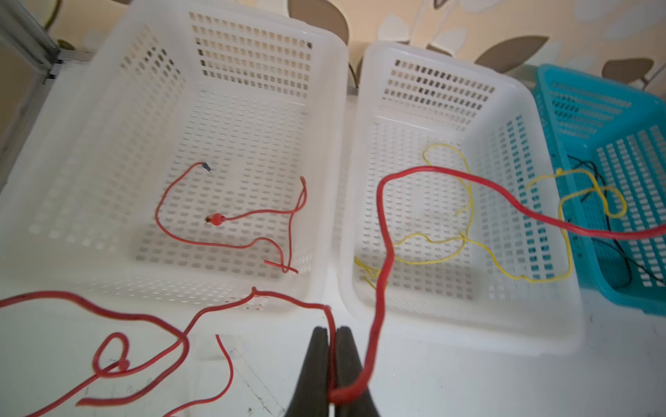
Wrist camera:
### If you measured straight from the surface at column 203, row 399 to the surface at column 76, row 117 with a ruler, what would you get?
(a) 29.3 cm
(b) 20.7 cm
a

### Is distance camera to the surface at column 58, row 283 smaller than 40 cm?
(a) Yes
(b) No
a

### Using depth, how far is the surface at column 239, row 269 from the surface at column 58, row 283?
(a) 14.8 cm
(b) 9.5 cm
a

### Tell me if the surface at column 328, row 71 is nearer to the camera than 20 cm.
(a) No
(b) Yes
a

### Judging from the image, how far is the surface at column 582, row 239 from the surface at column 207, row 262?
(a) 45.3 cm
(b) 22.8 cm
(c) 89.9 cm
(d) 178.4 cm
a

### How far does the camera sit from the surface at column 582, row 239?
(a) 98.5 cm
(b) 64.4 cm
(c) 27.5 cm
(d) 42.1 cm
c

